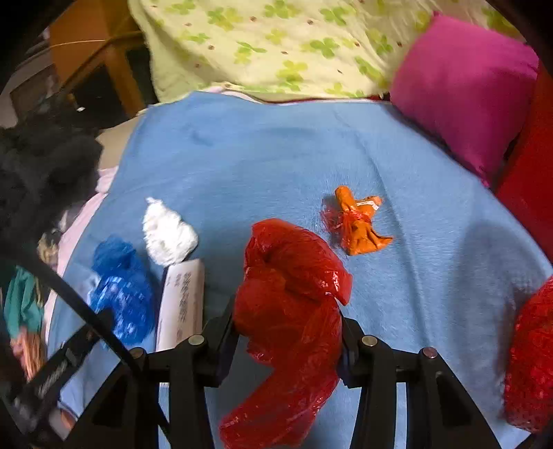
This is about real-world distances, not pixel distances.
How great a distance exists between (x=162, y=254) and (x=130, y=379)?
0.174 meters

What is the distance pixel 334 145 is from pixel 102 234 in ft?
1.370

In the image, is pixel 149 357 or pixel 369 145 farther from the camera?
pixel 369 145

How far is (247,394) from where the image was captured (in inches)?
5.23

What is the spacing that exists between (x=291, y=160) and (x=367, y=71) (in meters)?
0.545

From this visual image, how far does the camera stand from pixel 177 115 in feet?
1.277

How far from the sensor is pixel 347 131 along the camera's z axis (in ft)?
1.060

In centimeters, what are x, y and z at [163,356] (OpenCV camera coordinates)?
(-4.8, 4.6, 6.8)

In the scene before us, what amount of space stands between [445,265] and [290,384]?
187 millimetres

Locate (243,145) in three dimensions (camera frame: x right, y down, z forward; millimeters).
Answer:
(-65, -172, 340)

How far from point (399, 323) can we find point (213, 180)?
0.290 m

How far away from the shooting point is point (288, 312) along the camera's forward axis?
0.088 metres

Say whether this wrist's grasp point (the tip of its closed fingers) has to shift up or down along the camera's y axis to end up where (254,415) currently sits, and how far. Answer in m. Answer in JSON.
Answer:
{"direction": "down", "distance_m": 0.031}

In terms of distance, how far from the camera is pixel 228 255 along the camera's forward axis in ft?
0.696

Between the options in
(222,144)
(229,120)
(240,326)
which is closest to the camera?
(240,326)

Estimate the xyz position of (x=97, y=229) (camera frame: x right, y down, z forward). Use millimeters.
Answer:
(-339, -26, 286)

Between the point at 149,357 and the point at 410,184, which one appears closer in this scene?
the point at 149,357

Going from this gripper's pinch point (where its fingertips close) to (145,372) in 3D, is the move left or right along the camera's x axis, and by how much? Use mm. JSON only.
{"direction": "left", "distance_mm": 51}

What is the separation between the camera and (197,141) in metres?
0.383

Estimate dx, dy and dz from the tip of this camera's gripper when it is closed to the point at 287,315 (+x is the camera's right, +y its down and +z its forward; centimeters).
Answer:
(0.2, -0.6, -4.2)

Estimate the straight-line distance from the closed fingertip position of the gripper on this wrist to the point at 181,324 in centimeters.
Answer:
9.6

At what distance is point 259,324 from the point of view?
8.8 cm

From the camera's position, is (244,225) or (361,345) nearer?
(361,345)

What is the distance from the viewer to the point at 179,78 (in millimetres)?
592

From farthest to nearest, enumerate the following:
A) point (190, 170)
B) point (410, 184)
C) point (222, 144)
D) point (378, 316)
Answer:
point (222, 144), point (190, 170), point (410, 184), point (378, 316)

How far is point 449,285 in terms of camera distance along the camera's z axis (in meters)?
0.151

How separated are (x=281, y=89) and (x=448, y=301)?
2.092ft
